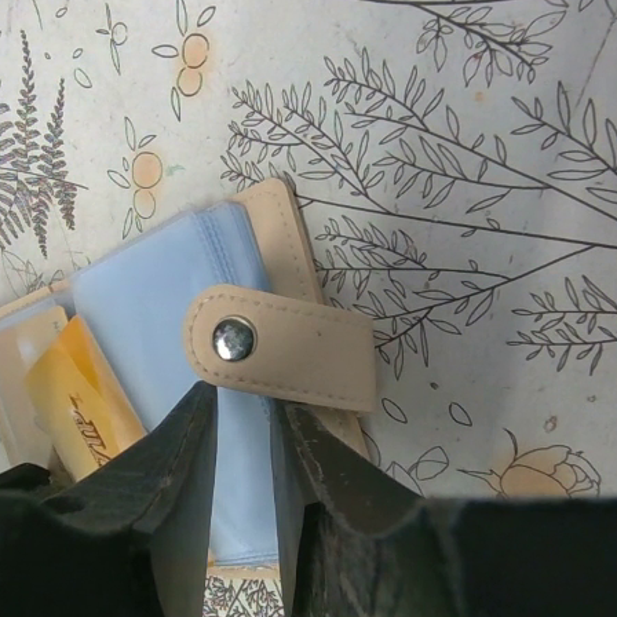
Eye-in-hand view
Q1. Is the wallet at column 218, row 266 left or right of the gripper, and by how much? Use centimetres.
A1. 0.7 centimetres to the left

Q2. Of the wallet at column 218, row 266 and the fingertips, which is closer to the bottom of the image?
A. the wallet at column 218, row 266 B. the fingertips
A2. B. the fingertips

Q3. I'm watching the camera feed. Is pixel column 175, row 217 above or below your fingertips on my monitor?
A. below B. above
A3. B. above

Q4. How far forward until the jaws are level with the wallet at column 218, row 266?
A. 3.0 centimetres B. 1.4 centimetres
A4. A. 3.0 centimetres

